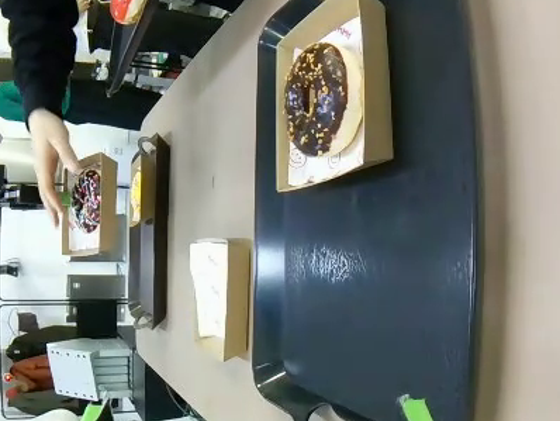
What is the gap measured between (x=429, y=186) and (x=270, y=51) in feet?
0.89

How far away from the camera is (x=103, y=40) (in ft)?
7.39

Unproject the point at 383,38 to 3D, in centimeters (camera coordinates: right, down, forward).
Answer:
(7.8, -13.0, 36.5)

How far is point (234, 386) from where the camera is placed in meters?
0.62

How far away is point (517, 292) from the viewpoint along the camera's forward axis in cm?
26.0

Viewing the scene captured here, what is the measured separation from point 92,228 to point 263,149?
11.96 inches

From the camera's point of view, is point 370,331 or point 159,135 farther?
point 159,135

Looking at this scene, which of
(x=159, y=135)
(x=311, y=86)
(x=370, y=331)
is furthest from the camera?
(x=159, y=135)

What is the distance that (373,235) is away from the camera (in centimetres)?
37.7

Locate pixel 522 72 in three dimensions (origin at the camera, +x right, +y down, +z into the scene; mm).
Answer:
(139, -82, 264)

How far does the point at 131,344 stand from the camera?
2138 mm

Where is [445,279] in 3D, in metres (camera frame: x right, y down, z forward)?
(0.104, 0.041, 0.306)

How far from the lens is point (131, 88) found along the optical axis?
2940mm

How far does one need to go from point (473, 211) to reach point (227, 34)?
21.60 inches

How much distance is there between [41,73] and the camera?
0.69 metres

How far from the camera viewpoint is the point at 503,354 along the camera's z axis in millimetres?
263

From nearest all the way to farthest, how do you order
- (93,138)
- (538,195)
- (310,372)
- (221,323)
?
(538,195), (310,372), (221,323), (93,138)

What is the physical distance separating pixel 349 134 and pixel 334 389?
20.9 centimetres

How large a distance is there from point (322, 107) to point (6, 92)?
2692 millimetres

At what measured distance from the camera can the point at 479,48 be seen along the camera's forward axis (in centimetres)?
29.4

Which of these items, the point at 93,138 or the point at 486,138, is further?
the point at 93,138

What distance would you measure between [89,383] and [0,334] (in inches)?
88.88

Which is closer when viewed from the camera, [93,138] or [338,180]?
[338,180]
